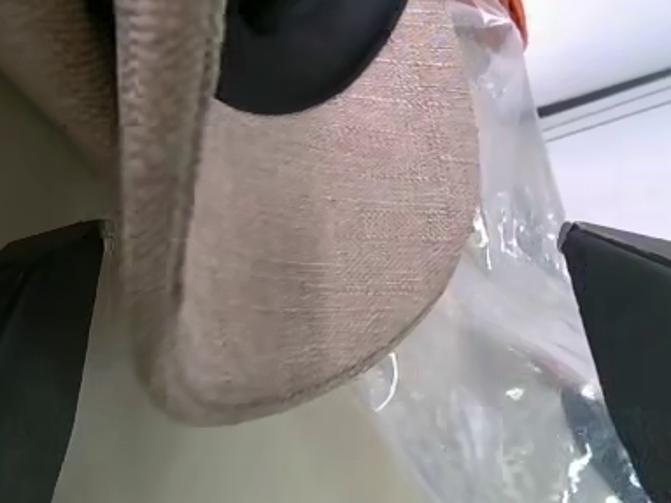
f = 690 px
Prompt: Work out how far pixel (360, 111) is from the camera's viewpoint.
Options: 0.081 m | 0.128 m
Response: 0.128 m

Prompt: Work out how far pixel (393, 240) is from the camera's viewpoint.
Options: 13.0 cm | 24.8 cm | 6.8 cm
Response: 13.0 cm

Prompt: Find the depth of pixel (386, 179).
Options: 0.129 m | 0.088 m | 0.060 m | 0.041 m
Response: 0.129 m

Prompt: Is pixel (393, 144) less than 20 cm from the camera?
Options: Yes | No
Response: Yes

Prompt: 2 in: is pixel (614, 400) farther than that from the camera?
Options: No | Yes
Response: Yes

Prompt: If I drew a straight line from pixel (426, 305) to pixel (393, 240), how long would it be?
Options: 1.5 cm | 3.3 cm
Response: 1.5 cm

